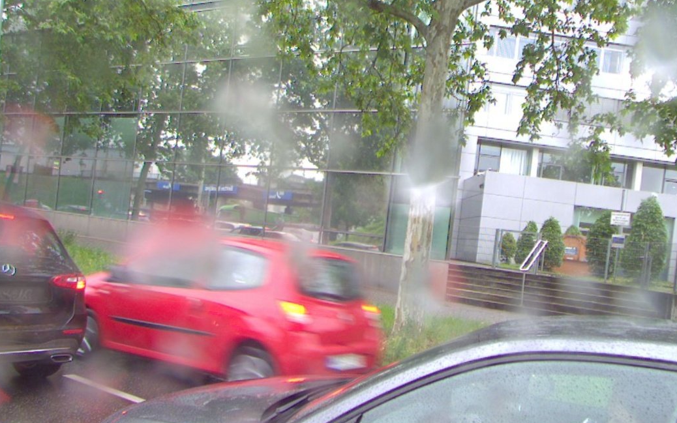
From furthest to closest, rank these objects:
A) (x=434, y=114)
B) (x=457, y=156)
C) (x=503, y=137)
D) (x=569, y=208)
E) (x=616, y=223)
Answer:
(x=503, y=137) > (x=569, y=208) > (x=616, y=223) > (x=457, y=156) > (x=434, y=114)

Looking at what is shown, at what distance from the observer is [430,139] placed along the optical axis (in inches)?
386

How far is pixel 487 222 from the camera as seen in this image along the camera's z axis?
37.2 m

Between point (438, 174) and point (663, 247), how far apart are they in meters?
13.0

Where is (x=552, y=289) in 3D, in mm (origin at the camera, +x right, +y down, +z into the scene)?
(6213, 2180, 18212)

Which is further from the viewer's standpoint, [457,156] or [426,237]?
[457,156]

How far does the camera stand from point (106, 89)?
1820cm

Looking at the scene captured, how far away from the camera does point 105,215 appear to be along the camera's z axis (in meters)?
28.7

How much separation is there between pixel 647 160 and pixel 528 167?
812 cm

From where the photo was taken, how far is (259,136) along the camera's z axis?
34.3m

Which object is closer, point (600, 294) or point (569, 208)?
point (600, 294)

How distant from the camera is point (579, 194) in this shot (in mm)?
37368

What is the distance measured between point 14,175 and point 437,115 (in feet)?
159

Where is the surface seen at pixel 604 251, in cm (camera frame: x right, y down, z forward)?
(963, 137, 2269)

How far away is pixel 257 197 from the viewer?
23794 millimetres

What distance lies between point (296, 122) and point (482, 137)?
61.7 ft

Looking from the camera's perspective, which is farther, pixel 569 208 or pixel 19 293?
pixel 569 208

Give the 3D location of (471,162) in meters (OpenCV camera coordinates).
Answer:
(9.05, -3.15, 43.34)

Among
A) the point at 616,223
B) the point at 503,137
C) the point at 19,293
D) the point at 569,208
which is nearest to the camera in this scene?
the point at 19,293

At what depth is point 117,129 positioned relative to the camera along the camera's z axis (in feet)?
133

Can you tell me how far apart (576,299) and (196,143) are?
27.8 meters

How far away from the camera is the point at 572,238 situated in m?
32.0

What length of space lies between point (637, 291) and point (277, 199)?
40.3 feet
